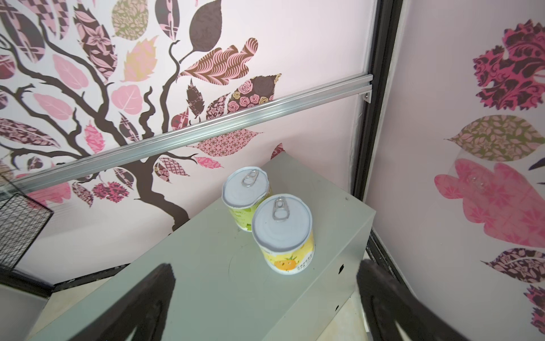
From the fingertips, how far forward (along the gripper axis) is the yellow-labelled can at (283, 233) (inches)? Approximately 4.0 in.
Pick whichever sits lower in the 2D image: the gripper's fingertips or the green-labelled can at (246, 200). The gripper's fingertips are lower in the 2D image.
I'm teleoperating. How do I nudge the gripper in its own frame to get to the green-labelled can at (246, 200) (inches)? Measured from the fingertips in the gripper's frame, the green-labelled can at (246, 200) lies 0.9 in to the left, 3.1 in down and 6.1 in forward.
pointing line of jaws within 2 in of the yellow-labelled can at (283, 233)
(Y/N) N
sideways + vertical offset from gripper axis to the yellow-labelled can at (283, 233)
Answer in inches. It's 0.9 in to the right and 3.3 in down.
